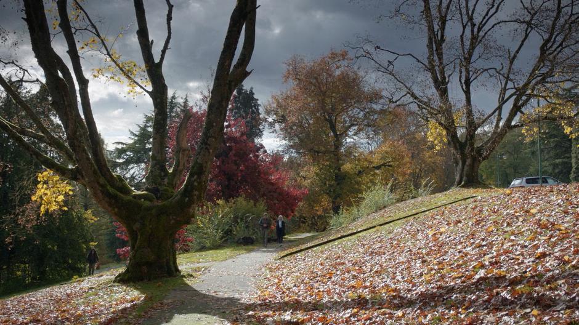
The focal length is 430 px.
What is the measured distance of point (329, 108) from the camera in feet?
99.9

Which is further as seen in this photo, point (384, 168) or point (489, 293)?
point (384, 168)

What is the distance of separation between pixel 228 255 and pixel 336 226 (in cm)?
703

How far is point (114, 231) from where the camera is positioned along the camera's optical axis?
4528 centimetres

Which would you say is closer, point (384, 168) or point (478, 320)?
point (478, 320)

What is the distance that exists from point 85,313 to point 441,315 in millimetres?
6306

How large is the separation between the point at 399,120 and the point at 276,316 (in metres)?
30.7

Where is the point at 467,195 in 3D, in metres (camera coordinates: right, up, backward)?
(6.60, -1.22, -15.77)

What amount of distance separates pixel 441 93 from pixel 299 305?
15.8 m

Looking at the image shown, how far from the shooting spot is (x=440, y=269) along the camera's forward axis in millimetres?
7184

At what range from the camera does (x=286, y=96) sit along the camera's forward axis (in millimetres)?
32625

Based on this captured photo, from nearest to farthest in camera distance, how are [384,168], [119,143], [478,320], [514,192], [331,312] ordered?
[478,320], [331,312], [514,192], [384,168], [119,143]

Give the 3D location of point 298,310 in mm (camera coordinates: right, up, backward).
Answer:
(148, -2456, -7066)

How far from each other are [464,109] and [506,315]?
1615cm

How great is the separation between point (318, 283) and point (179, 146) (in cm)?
632

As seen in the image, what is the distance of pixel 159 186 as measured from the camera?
486 inches

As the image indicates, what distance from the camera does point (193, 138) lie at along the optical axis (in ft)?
80.5

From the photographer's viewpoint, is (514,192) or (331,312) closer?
(331,312)

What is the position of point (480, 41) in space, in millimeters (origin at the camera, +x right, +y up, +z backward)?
(8751, 5538, -19500)

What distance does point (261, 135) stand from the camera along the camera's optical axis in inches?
2131

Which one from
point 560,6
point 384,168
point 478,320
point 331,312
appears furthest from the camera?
point 384,168

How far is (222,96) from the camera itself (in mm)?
10617

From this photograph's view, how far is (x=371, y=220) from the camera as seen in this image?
59.3 ft
